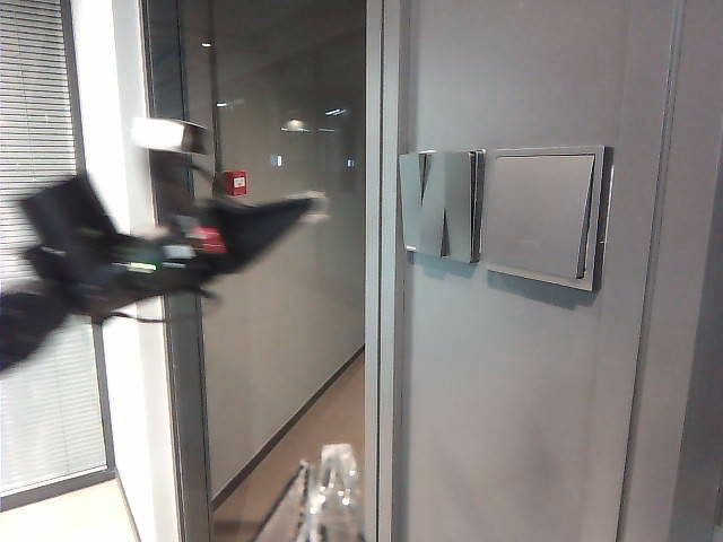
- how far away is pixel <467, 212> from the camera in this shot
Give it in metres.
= 0.426
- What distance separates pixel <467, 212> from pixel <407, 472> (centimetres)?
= 29.5
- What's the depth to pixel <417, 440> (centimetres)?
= 52.9
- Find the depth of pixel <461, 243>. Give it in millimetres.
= 437
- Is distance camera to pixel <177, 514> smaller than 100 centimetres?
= No.
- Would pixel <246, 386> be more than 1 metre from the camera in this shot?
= Yes.
